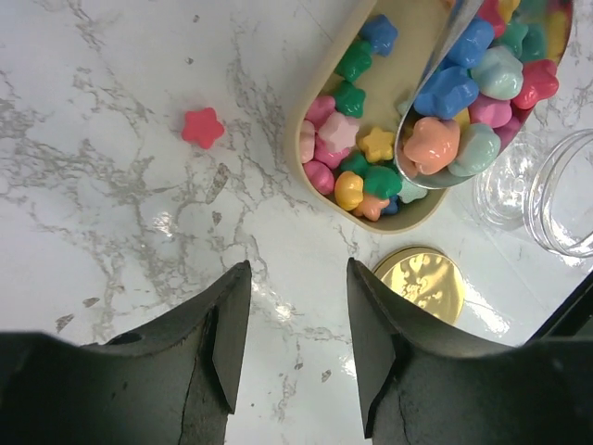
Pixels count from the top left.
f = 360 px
Relative to the hand, does the beige oval tray at (394, 74) fall on the left or right?
A) right B) left
A) right
Relative to the hand, does the round gold lid at (419, 273) fall on the left or right?
A) right B) left
A) right
fingertips to the beige oval tray at (394, 74), forward component along the gripper's pointing direction only?
A) 146 millimeters B) 100 millimeters
A) 146 millimeters
